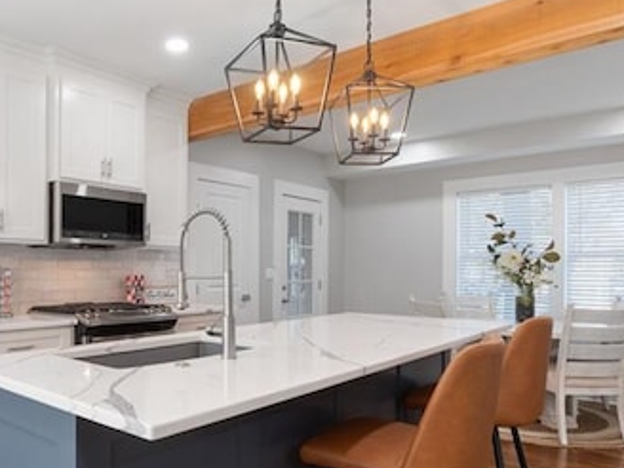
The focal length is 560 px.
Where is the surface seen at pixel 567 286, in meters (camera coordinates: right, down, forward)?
(2.31, 0.51, 5.83)

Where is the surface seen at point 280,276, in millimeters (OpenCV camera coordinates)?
(-359, 457, 5912)

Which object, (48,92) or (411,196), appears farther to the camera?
(411,196)

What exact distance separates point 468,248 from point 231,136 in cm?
283

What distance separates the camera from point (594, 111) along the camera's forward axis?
5.31 metres

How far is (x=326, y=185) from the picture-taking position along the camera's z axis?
6.82 metres

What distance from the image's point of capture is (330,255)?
686cm

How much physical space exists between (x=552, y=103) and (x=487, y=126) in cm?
74

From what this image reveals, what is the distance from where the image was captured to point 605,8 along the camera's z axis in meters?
2.90

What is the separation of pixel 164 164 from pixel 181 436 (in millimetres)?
3062

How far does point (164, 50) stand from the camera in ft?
11.3

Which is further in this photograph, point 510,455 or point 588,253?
point 588,253

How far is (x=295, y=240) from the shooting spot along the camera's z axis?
6250 millimetres

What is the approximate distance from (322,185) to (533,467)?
12.7 feet

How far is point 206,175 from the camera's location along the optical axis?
5.05m

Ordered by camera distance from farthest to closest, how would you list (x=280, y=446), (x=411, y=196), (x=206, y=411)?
(x=411, y=196), (x=280, y=446), (x=206, y=411)

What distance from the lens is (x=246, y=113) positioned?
158 inches

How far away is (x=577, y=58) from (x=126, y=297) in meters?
3.43

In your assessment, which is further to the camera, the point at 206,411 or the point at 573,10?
the point at 573,10

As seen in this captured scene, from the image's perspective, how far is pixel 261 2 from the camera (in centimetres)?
294

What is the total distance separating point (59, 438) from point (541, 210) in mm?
5525

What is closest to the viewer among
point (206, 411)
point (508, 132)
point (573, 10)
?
point (206, 411)

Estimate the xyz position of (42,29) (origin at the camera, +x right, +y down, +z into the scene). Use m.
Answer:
(-1.55, -1.19, 3.04)
